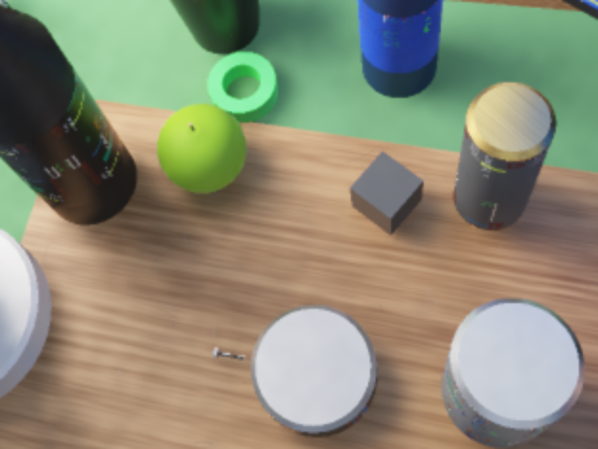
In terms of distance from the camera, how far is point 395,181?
62.0cm

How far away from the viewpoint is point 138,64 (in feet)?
2.360

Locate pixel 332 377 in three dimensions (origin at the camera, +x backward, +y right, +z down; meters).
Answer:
(-0.580, 0.022, 0.100)

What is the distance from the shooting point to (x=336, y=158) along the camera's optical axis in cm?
67.2

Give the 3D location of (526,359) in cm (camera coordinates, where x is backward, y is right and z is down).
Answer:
(-49.8, 12.8, 7.5)

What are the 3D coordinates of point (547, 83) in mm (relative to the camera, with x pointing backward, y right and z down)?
(-676, 194, -111)

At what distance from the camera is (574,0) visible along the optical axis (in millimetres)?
551

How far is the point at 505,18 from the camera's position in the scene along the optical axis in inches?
27.55

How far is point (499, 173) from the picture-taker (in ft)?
1.768

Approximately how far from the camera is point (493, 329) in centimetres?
50.6

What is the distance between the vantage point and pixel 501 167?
53.0 cm

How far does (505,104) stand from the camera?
0.526 meters
